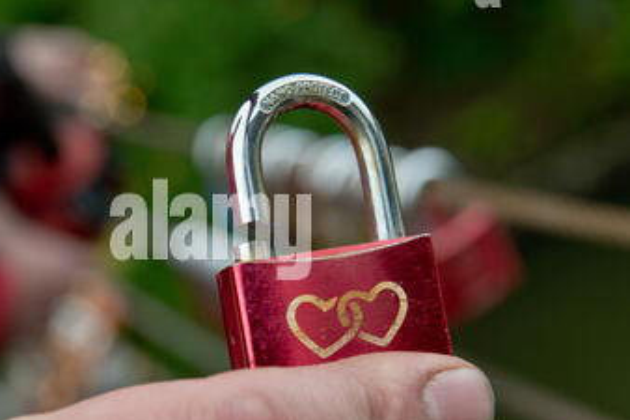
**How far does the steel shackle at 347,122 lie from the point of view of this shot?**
Close to 240 millimetres.

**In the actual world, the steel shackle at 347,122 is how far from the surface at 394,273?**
The distance is about 31 millimetres.

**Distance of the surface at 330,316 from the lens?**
The depth is 223 millimetres.

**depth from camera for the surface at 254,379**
It's about 213 millimetres away.

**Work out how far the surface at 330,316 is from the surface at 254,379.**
Approximately 19 millimetres.

